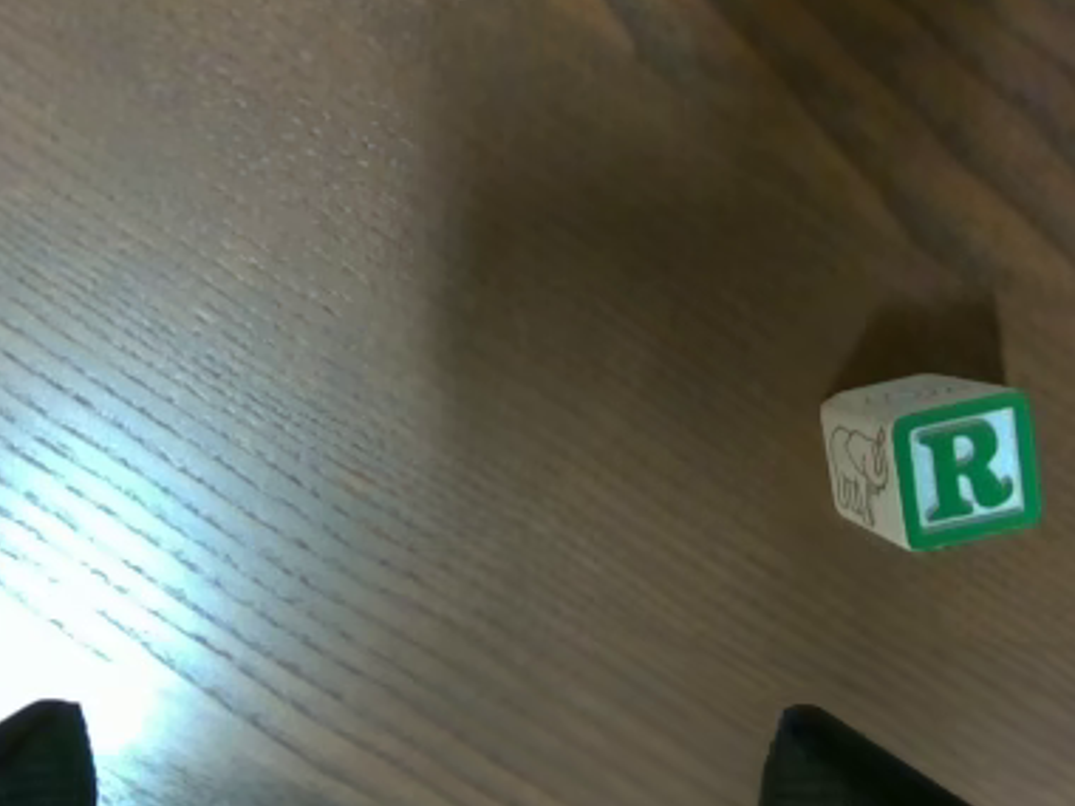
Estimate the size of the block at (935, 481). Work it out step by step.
Actual size: about 3.6 cm
Edges: (919, 378), (946, 543)
Size in the image = sqrt((946 - 919)^2 + (543 - 378)^2) = 167 px
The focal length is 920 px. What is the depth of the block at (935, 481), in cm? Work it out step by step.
Depth = focal length * actual size / size in the image = 920 * 3.6 / 167 = 19.8 cm
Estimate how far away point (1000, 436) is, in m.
0.186
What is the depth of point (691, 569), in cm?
22.0
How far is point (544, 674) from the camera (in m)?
0.223
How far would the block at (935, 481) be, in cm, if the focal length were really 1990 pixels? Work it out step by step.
Depth = focal length * actual size / size in the image = 1990 * 3.6 / 167 = 42.9 cm
